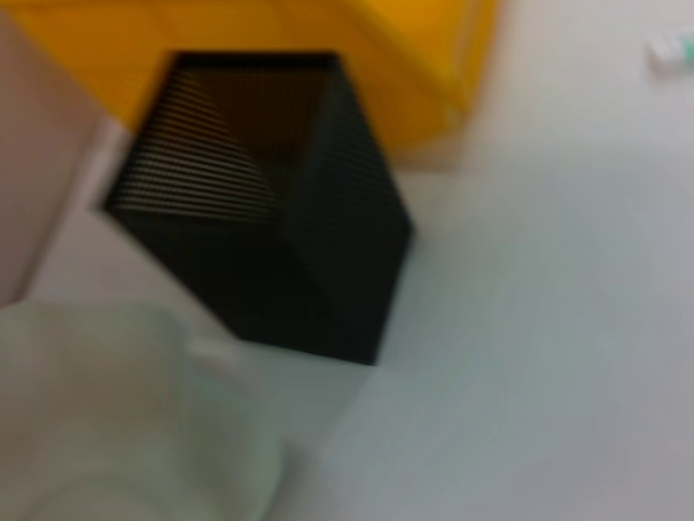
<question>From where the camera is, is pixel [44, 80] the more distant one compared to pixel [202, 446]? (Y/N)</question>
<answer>Y.</answer>
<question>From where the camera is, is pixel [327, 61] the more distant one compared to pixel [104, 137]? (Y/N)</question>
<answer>N.</answer>
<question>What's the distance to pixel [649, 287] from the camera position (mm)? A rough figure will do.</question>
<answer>281 millimeters.</answer>
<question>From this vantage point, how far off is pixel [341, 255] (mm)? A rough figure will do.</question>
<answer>252 millimeters.</answer>
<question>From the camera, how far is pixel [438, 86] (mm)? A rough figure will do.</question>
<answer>286 millimeters.</answer>
